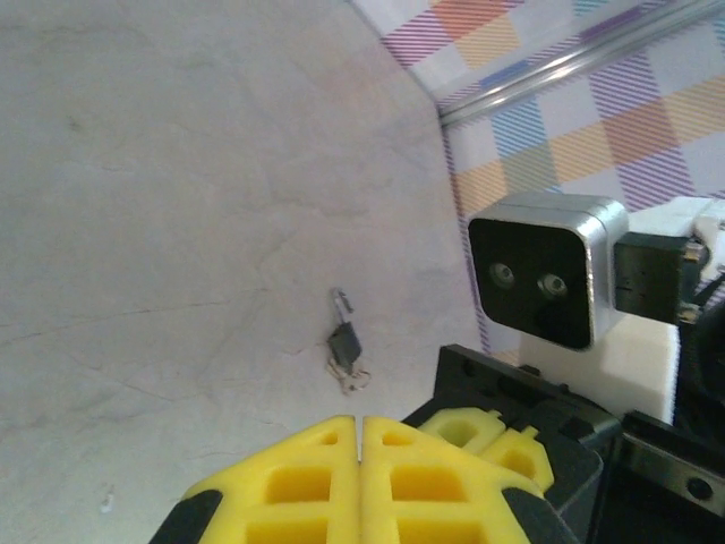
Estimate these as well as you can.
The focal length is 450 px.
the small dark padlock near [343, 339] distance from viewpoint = 14.6in
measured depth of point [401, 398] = 17.7in
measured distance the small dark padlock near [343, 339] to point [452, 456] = 11.8in
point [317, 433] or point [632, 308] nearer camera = point [317, 433]
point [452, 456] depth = 2.9in
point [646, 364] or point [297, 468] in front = point [297, 468]
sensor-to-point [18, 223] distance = 7.8in
